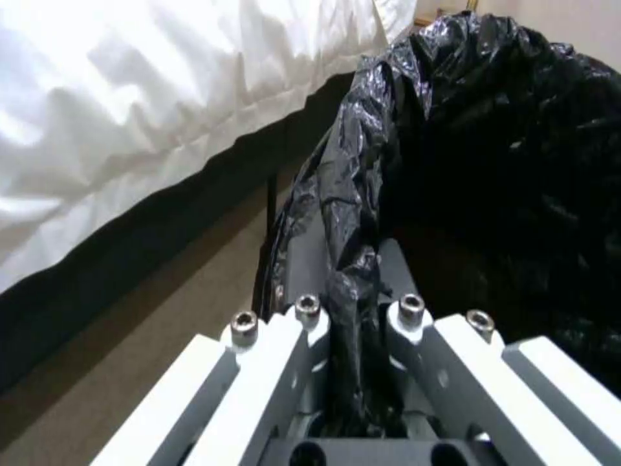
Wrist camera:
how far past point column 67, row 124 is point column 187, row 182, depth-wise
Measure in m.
0.201
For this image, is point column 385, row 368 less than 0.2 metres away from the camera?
yes
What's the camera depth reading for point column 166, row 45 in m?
0.357
